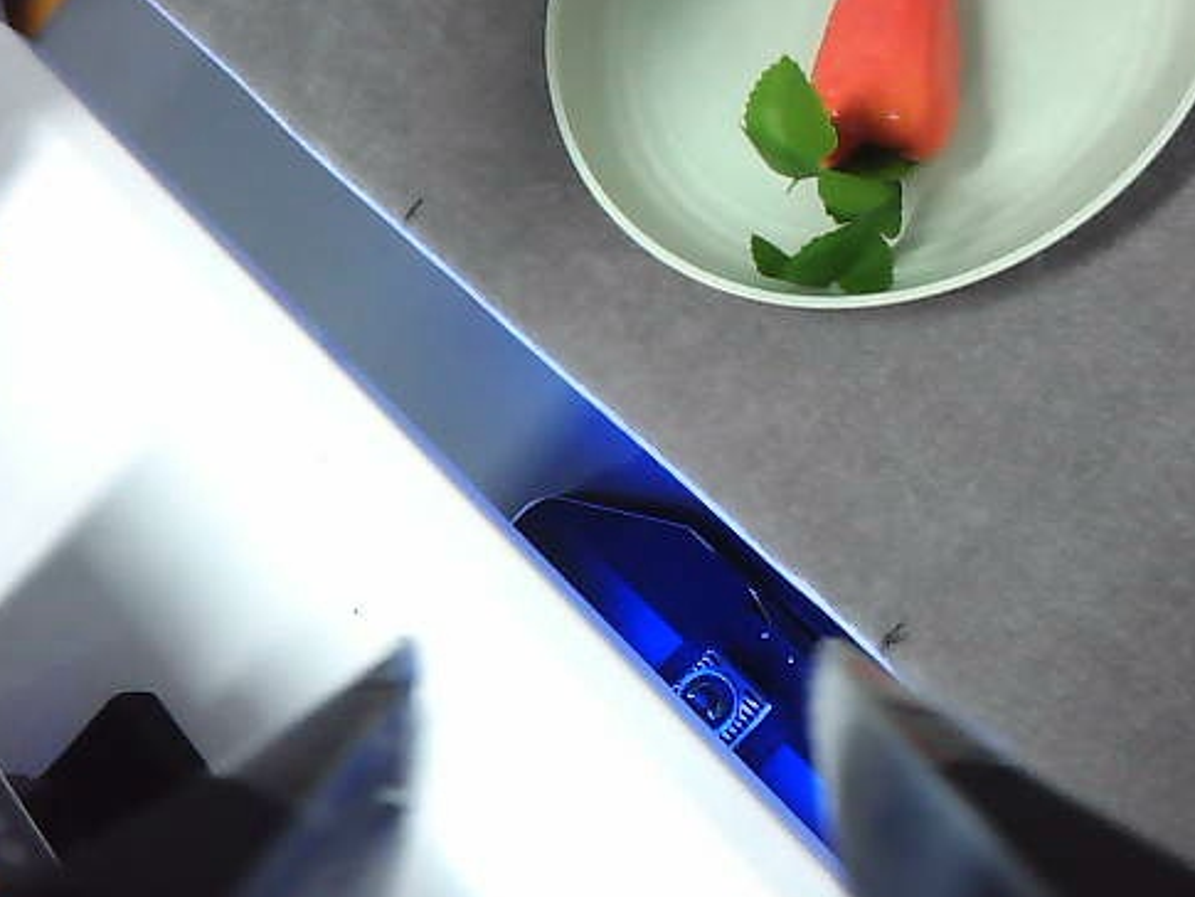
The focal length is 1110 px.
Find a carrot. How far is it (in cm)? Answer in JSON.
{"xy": [885, 75], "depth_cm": 30.3}
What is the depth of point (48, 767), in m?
0.416
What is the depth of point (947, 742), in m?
0.106
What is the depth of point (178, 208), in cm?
43.9
